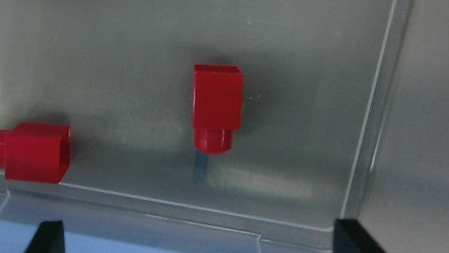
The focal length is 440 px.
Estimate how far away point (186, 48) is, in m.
0.309
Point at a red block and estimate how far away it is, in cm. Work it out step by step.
Location: (32, 151)
Edge pixels: (22, 179), (27, 123)
Span in pixels = √((27 − 22)² + (179 − 123)²) = 56 px
Actual span ≈ 3.8 cm
Depth = focal length × actual span / span in pixels = 440 × 3.8 / 56 = 29.9 cm
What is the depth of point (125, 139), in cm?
31.9
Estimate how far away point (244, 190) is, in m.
0.324
